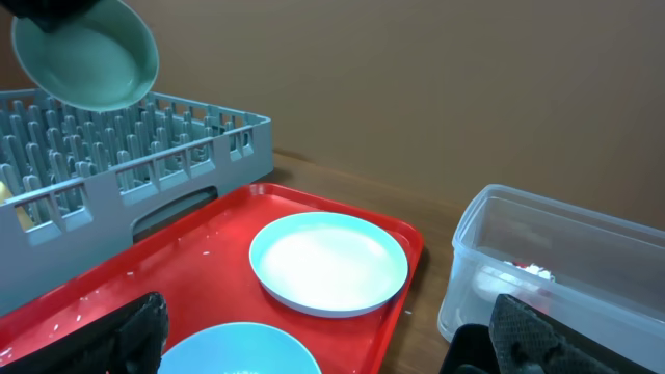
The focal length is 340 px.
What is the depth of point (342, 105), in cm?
64.5
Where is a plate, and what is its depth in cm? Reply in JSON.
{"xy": [328, 261], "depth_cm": 41.2}
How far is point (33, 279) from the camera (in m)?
0.318
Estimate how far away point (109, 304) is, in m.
0.322
